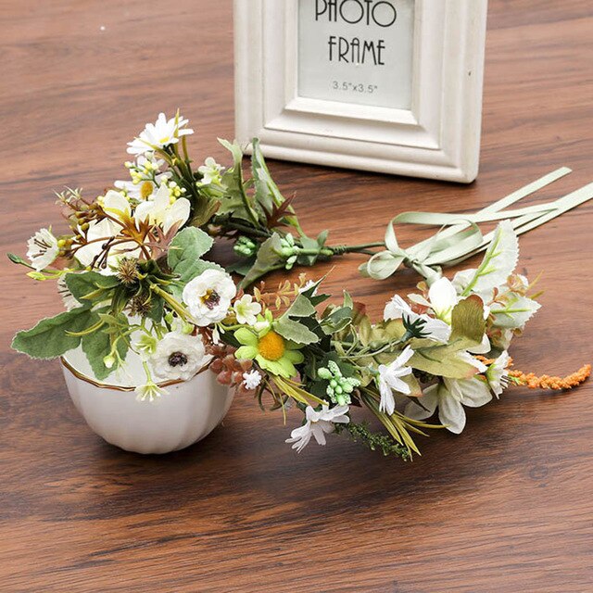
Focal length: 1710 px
The white daisy at (394, 380) lies at roughly 0.96 meters from the camera.
The camera is separated from the green leaf at (55, 334) by 0.95 meters.
The orange berry sprig sits 1.06 meters from the camera.
